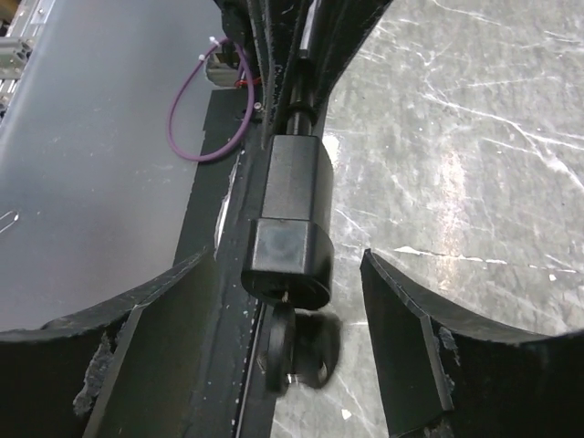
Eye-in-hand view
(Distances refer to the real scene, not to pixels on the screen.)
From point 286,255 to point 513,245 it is 34.9 centimetres.
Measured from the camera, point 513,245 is 36.6 centimetres away.
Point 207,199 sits 45.6 centimetres from the camera.
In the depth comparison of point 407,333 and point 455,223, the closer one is point 407,333.
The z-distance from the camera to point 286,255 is 9.9 centimetres.
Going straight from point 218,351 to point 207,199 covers 18.4 centimetres.
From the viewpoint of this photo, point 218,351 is 39.7 centimetres away.
